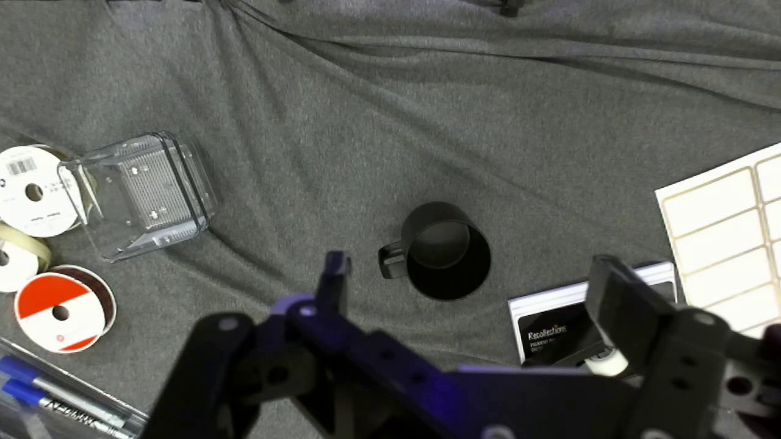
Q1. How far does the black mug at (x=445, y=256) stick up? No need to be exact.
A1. 4 inches

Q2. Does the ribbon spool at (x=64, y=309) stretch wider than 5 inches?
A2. no

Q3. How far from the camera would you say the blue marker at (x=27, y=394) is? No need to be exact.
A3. 21 inches

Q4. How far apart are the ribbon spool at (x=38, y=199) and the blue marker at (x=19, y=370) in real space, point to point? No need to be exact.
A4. 9 inches

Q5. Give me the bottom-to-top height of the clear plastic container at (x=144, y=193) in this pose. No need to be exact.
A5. 3 inches

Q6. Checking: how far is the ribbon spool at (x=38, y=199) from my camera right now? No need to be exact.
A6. 19 inches

